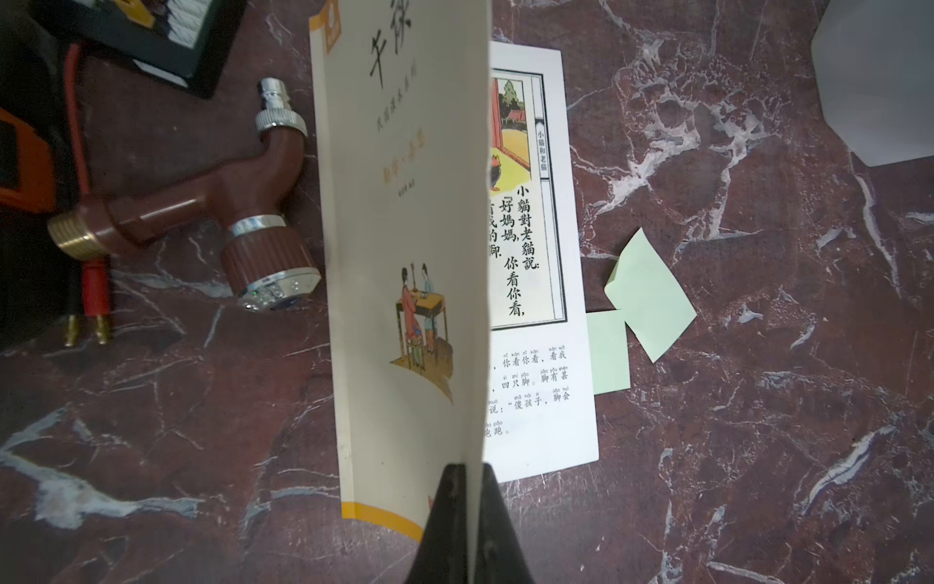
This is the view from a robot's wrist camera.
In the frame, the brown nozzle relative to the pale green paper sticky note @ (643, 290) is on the left.
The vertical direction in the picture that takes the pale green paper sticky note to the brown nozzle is up.
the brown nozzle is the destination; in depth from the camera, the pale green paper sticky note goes closer
